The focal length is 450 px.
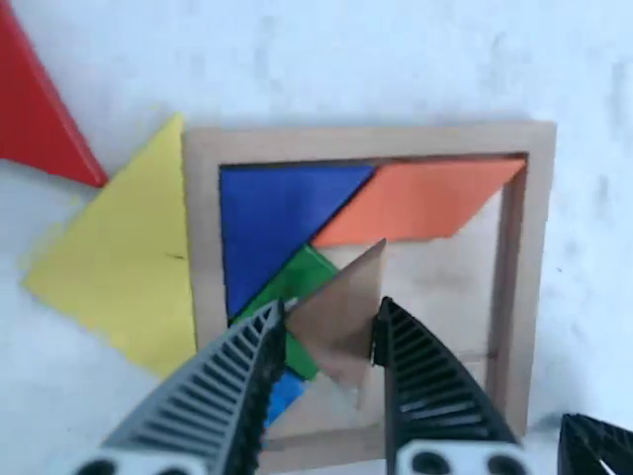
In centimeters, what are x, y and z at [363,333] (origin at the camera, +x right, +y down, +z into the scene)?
(1.3, 2.6, 12.1)

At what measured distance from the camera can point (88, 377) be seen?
148 mm

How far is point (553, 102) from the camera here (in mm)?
159

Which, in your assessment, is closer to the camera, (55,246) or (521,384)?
(55,246)

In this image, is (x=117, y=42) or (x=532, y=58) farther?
(x=532, y=58)

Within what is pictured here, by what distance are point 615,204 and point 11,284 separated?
212 mm

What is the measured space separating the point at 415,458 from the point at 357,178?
8.9 centimetres

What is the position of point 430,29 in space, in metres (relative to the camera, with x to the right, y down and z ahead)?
(0.037, -0.069, 0.148)

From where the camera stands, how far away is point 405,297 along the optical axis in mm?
164

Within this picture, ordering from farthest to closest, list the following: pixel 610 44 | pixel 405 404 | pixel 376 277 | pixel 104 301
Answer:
pixel 610 44
pixel 104 301
pixel 376 277
pixel 405 404

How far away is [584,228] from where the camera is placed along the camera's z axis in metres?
0.170

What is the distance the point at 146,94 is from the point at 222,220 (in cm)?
4.3

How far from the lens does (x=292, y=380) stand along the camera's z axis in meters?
0.156

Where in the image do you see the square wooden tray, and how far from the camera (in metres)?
(532, 248), 0.160 metres

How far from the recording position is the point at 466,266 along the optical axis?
165 mm

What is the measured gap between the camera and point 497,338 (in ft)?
0.565

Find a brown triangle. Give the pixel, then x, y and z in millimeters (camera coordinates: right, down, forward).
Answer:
(341, 321), at (7, 22, 120)

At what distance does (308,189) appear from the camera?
0.143 metres
